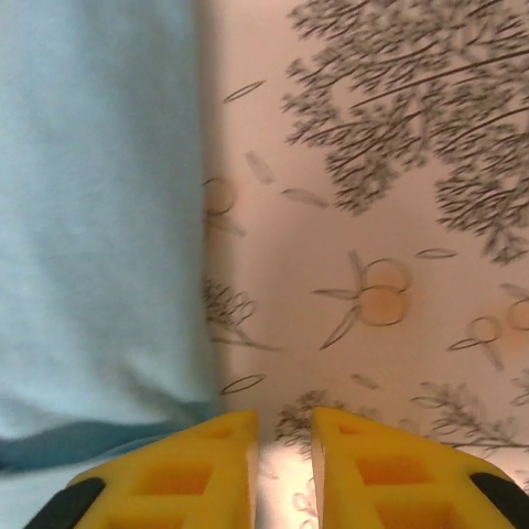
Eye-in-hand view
Determine the left-right offset of the blue cloth located at 69,355 from the fingertips. In cm, please. Answer in JSON. Use signs: + is left.
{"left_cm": 5.0}
How far is the blue cloth located at 69,355 in front of your fingers, counting only the gripper's forward direction? In cm, please. Answer in JSON.
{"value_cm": 1.2}
What vertical offset, in the gripper frame, lies between the blue cloth located at 69,355 and the gripper's approach axis? In cm, please. Answer in JSON. Positive means down.
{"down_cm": -1.0}
